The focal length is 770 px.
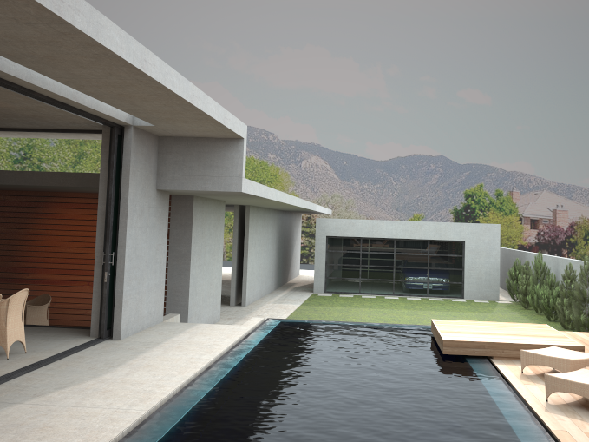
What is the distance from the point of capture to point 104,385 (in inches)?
342

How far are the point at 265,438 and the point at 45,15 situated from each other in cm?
390

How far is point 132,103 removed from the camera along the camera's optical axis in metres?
9.61

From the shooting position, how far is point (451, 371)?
1016 cm

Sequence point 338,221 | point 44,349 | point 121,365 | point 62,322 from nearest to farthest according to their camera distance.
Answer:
point 121,365, point 44,349, point 62,322, point 338,221

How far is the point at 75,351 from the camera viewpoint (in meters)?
10.6

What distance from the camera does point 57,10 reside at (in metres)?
5.46

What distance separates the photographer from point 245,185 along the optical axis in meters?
13.5

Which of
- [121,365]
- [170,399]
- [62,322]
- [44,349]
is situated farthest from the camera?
[62,322]

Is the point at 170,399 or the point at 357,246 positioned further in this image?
the point at 357,246

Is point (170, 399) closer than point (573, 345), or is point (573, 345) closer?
point (170, 399)

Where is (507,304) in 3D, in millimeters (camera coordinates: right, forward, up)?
(7400, 26785, -2886)

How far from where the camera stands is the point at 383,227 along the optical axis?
2851cm

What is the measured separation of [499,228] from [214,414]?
72.7 ft

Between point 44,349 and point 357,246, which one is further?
point 357,246

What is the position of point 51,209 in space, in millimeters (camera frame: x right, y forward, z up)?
(-5215, 16686, 256)

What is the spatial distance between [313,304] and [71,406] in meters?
17.1

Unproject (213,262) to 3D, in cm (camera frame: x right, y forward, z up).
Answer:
(-190, 1827, -97)

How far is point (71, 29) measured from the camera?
5.89m

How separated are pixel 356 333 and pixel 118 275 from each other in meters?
4.22

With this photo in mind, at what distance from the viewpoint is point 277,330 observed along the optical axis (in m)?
13.5

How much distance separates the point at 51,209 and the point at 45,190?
27.2 inches

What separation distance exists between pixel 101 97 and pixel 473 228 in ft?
68.9
